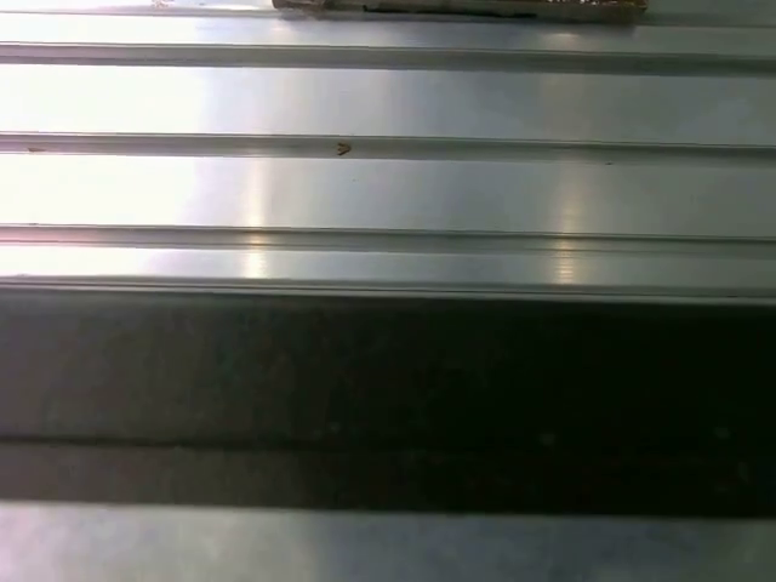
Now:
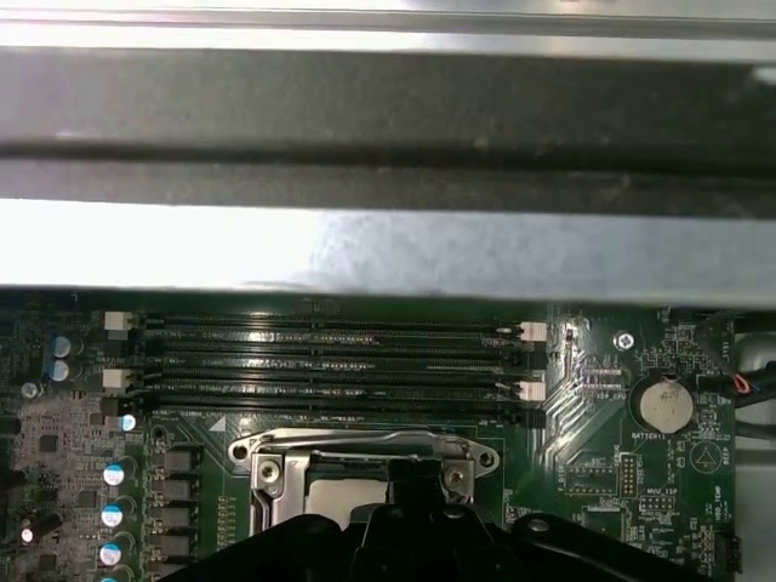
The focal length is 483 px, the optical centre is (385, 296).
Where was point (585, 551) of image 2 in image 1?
out of view
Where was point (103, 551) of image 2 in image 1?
out of view
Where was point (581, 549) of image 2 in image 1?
out of view
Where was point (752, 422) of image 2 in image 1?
out of view
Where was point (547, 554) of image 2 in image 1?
out of view
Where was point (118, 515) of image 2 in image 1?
out of view
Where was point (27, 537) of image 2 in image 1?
out of view
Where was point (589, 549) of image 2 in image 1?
out of view
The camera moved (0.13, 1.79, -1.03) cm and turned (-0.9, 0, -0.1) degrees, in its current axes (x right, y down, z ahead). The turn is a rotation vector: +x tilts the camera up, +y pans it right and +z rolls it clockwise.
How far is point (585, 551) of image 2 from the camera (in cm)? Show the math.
In image 1: out of view, so can't triangulate
Estimated depth ≈ 9.7 cm
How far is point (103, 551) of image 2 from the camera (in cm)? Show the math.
In image 1: out of view, so can't triangulate
Estimated depth ≈ 17.2 cm
